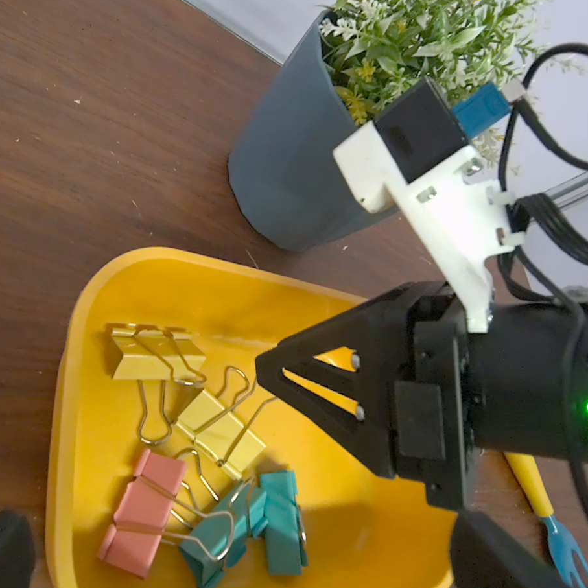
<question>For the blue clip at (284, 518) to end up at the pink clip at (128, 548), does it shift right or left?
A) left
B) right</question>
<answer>A)</answer>
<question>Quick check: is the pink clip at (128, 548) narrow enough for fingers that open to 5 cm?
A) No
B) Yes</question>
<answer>B)</answer>
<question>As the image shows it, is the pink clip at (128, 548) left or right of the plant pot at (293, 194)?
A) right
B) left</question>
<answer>B)</answer>
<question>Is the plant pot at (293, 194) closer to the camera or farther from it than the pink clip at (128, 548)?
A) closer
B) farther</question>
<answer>B)</answer>
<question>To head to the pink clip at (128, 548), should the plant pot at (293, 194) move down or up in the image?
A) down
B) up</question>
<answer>A)</answer>
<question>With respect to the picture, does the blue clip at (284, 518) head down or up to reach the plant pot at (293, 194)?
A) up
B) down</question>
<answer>A)</answer>
